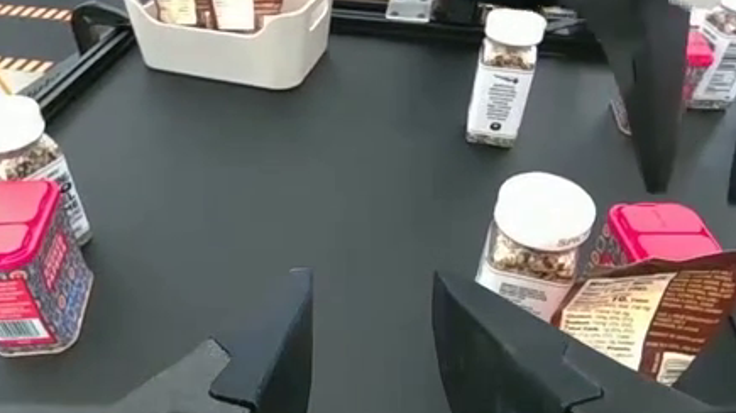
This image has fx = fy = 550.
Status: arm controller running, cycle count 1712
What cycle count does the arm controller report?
1712

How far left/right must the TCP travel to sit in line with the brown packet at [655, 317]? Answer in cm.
The lateral shift required before the jaws line up with the brown packet at [655, 317] is 14.1 cm to the right.

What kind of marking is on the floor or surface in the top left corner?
Diagonal stripes

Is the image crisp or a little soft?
A little soft

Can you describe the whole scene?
A dark tabletop is seen between two black gripper fingers. Clear jars with white lids, pink-lidded containers and a brown packet stand around its left and right sides. A white bin holding more packets sits at the back.

